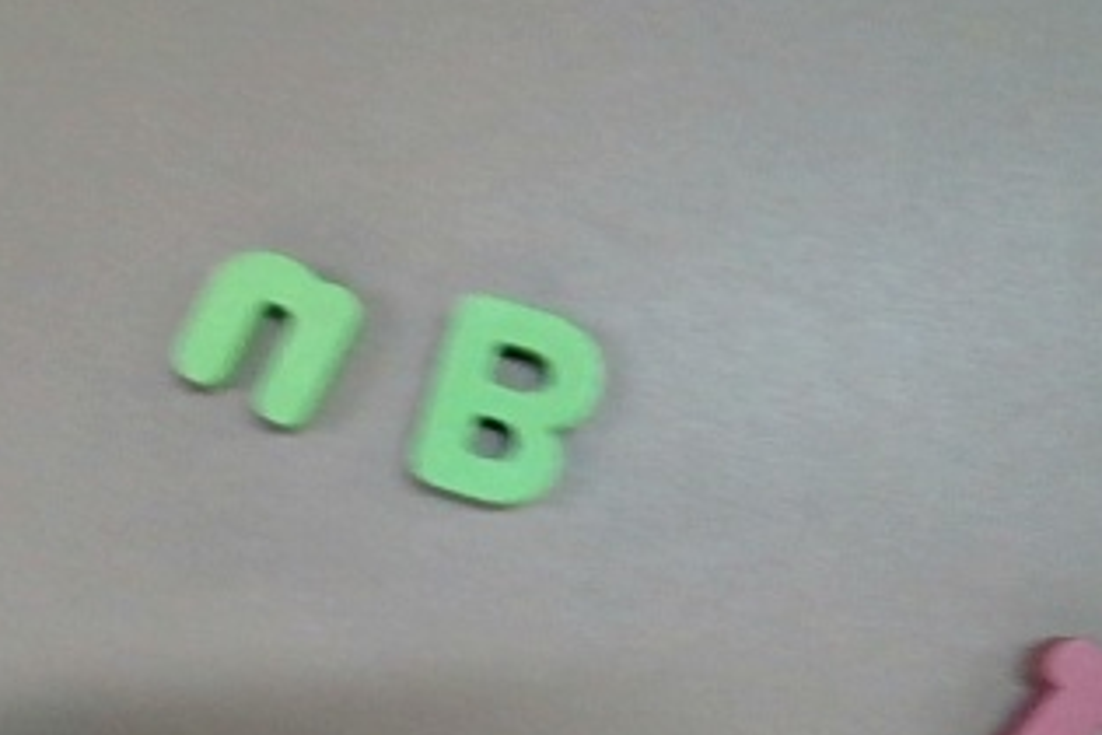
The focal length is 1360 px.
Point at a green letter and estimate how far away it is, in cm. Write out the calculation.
Location: (264, 281)
Opposite edges: (196, 298), (340, 370)
Apparent size = √((340 − 196)² + (370 − 298)²) = 161 px
Physical size ≈ 2.5 cm
Depth = focal length × physical size / apparent size = 1360 × 2.5 / 161 = 21.1 cm
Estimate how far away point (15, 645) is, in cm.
22.0
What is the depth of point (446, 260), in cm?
21.8
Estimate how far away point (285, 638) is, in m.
0.219
